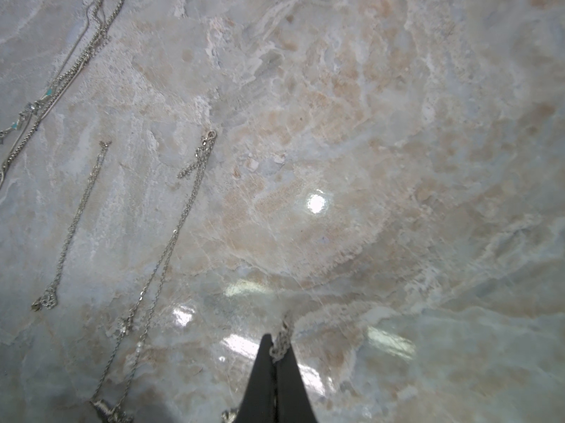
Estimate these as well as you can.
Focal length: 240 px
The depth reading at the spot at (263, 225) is 146 mm.
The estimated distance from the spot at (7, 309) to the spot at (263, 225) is 204 mm.
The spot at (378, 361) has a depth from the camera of 130 mm.
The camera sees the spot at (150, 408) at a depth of 149 mm.
